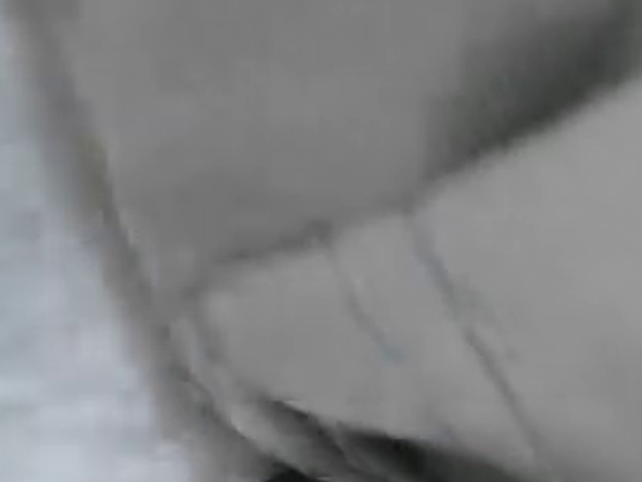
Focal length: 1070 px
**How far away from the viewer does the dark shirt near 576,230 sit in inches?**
~4.2 inches.

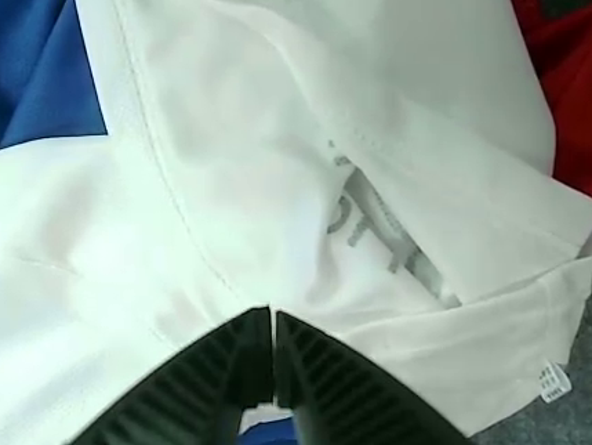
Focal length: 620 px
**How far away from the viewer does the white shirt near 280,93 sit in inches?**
~7.2 inches.

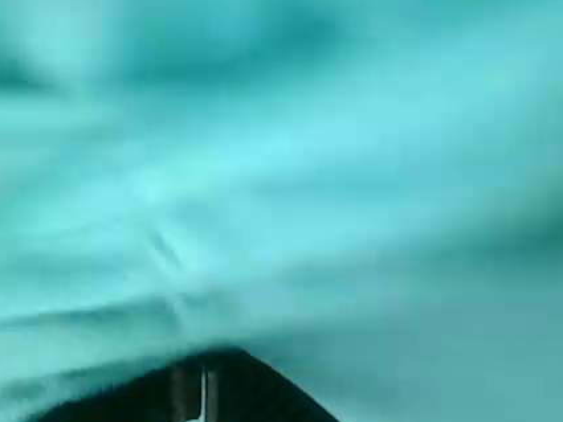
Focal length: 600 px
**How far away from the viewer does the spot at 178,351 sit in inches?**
~4.9 inches.

